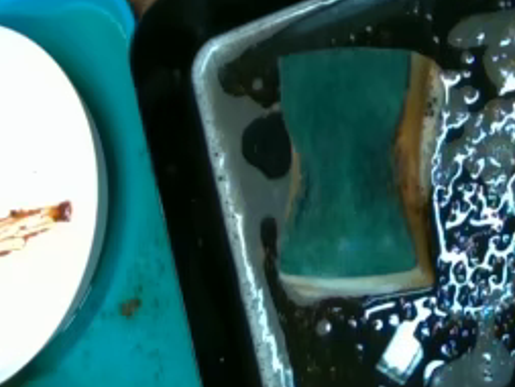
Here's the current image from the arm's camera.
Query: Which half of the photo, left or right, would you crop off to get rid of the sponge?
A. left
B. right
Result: B. right
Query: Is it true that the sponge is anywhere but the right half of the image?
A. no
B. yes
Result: A. no
